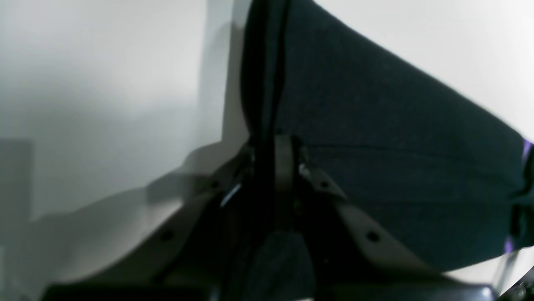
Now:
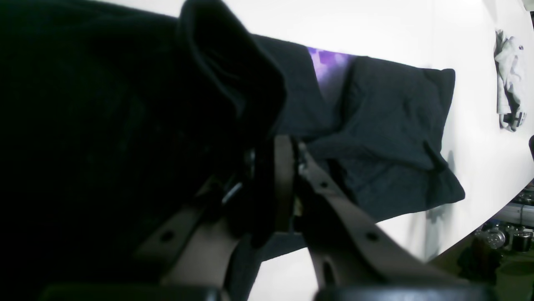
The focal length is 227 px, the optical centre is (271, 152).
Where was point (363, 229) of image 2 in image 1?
on the gripper
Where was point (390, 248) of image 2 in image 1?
on the gripper
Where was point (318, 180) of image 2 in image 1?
on the gripper
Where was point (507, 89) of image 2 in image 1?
out of view
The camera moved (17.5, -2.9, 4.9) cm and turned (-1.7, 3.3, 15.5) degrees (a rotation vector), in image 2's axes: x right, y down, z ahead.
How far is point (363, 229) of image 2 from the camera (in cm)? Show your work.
Same point in image 1: it moves with the camera, so can't triangulate
Estimated depth ≈ 6.4 cm
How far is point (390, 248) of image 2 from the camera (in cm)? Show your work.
Same point in image 1: it moves with the camera, so can't triangulate
Estimated depth ≈ 5.8 cm
